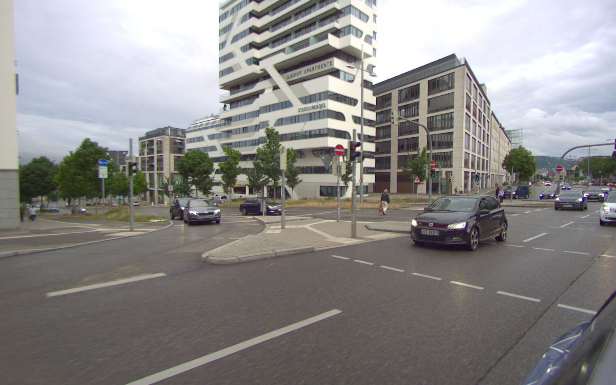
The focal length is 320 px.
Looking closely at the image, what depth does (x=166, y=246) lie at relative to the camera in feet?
28.0

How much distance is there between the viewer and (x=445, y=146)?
2334 inches

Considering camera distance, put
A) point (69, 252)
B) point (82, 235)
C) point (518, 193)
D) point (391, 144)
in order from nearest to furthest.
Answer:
point (69, 252)
point (82, 235)
point (518, 193)
point (391, 144)

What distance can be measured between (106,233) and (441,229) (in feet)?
39.4

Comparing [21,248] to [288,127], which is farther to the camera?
[288,127]

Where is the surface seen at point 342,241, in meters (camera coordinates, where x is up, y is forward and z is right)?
(-1.43, 9.09, 1.09)

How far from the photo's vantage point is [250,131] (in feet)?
235

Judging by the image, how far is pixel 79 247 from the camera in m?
8.82

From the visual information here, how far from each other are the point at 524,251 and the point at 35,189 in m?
70.0

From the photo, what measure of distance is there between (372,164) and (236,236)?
55.7 metres

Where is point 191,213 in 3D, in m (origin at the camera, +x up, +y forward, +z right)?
(-1.34, 17.65, -6.26)

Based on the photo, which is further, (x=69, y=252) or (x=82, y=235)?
(x=82, y=235)

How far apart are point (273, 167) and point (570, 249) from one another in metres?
31.9

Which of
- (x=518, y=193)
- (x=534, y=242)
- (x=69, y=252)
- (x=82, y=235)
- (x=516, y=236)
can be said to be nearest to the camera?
(x=69, y=252)

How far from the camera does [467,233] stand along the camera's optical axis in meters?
8.01

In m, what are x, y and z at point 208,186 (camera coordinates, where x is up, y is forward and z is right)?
(0.60, 75.30, -22.59)

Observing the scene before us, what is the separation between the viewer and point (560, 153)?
3369 centimetres

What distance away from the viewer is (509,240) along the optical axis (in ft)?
31.9

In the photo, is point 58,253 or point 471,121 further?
point 471,121

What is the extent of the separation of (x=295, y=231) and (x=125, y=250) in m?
5.29

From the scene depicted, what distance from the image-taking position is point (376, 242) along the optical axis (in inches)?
360

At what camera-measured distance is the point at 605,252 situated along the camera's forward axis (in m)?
7.85

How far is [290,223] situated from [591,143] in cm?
3467
